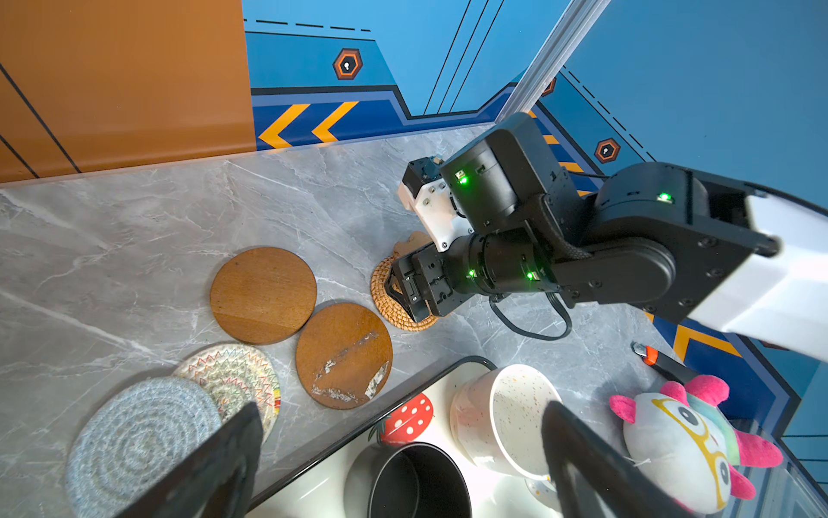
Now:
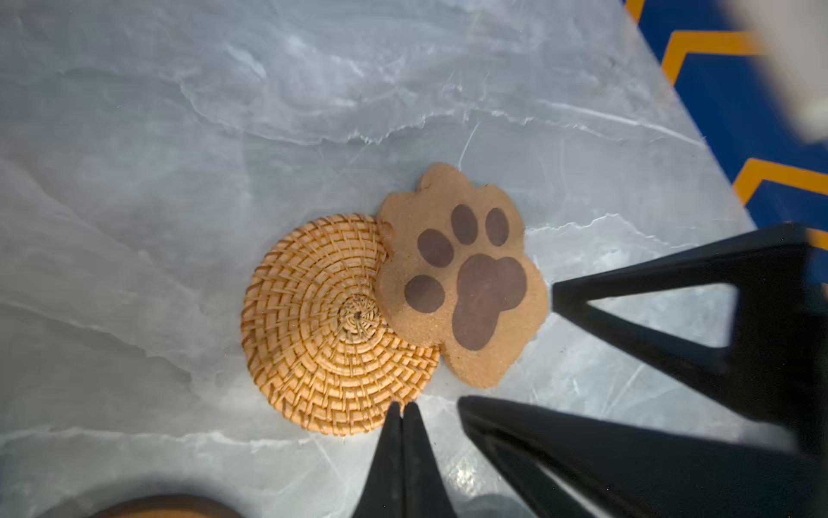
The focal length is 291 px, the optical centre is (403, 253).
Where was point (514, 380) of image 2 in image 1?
[481, 314]
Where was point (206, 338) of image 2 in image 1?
[370, 266]
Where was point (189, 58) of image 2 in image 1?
[367, 185]
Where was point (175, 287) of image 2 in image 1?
[362, 249]
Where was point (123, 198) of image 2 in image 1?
[348, 222]
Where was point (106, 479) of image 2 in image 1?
[343, 297]
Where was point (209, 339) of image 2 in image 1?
[371, 266]
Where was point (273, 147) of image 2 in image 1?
[391, 214]
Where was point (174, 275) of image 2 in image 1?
[361, 246]
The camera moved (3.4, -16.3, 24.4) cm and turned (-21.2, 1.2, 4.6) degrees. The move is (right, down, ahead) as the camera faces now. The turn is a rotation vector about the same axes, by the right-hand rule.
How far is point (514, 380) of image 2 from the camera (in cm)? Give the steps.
Match in image 1: (481, 314)
Lens distortion: small, but non-square pixels can throw off triangulation
Estimated depth ≈ 18.8 cm
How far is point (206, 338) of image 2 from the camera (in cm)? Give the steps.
Match in image 1: (370, 266)
Lens distortion: small
Corrected for the turn = (370, 266) rotated by (21.2, -1.2, -4.6) degrees = (359, 158)
Disparity in y = 158 − 338 = -180 px
Pixels from centre = 158 − 253 = -95 px
Depth = (focal length × move down − pixels from centre × move ahead) / disparity = (291 × (-16.3) − (-95) × 24.4) / (-180) = (-4743.3 − (-2318)) / (-180) = -2425.3 / (-180) = 13.5 cm
